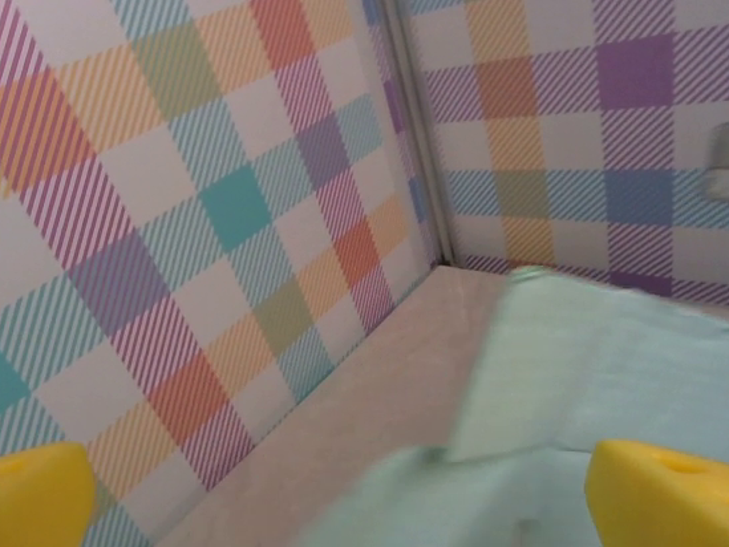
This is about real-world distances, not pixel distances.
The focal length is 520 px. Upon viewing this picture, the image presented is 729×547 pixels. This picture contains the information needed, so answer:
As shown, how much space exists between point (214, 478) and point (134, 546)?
0.12 metres

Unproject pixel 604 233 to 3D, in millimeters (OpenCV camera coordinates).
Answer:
(373, -63, 830)

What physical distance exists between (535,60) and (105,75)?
0.57 metres

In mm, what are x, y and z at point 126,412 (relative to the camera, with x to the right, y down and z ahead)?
(-271, 158, 578)

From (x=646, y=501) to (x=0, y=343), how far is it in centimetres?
55.5

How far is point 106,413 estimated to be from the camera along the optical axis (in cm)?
56.1

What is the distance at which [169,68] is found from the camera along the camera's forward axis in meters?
0.57

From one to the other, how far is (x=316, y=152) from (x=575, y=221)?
426 millimetres

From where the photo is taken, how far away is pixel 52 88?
48.0 cm

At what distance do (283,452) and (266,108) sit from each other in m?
0.46

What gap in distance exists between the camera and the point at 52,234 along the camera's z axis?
0.50 metres

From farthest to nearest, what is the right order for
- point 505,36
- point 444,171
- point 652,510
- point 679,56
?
point 444,171 → point 505,36 → point 679,56 → point 652,510

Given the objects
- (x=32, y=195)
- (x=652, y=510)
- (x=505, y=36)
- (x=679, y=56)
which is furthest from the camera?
(x=505, y=36)

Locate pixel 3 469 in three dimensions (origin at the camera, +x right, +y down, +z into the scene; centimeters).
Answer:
(-5.6, 3.1, 7.8)

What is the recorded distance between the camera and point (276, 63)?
68.2cm

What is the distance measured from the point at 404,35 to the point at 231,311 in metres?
0.51

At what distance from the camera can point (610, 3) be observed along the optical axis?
25.86 inches

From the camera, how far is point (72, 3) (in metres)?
0.48

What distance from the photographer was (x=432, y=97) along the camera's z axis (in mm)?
880

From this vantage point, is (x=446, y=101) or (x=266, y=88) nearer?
(x=266, y=88)

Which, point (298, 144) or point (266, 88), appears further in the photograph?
point (298, 144)

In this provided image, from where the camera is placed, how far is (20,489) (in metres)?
0.07
